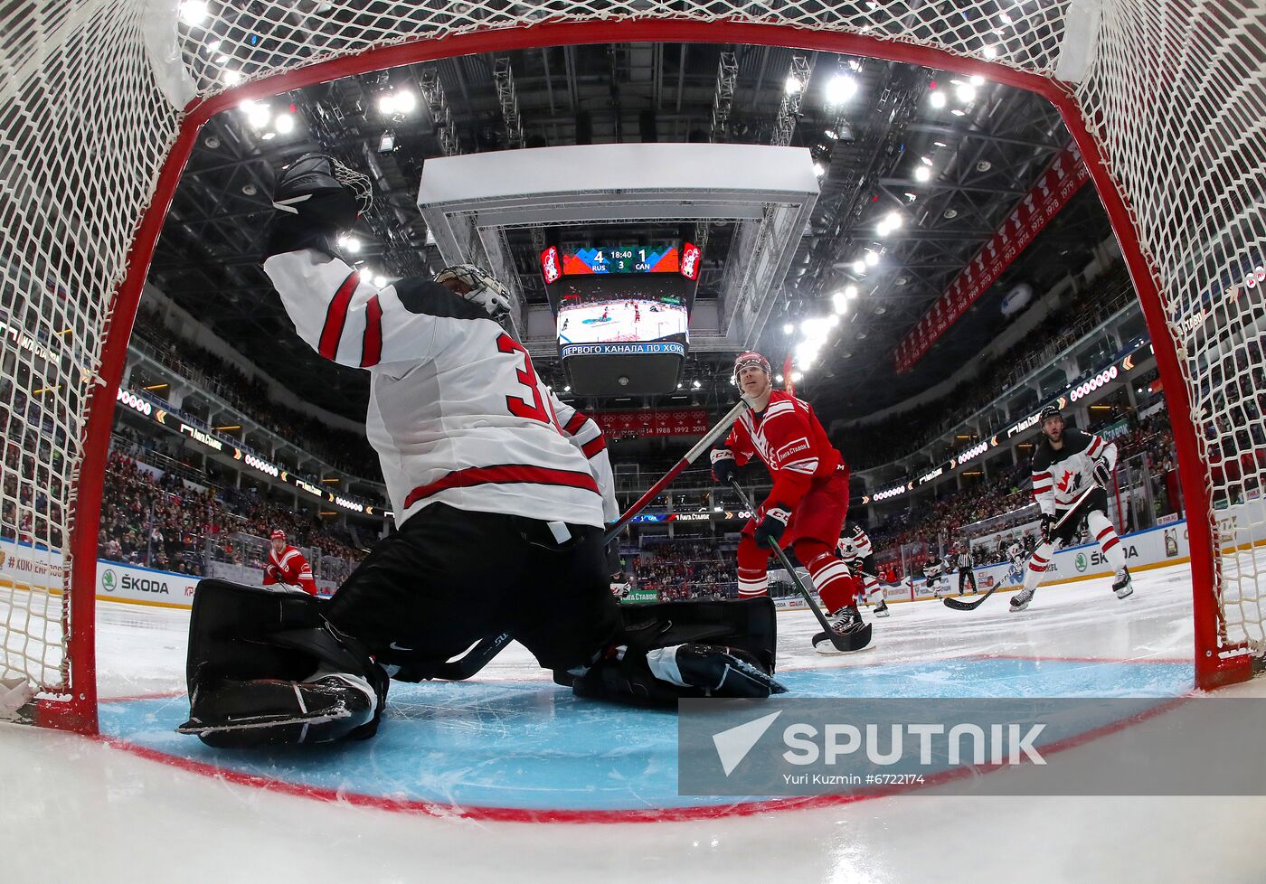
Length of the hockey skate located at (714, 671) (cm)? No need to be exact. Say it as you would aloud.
Thirty centimetres
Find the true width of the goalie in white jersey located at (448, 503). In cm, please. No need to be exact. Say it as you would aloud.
Eighty-five centimetres
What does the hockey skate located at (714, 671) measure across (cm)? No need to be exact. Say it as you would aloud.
Eleven centimetres
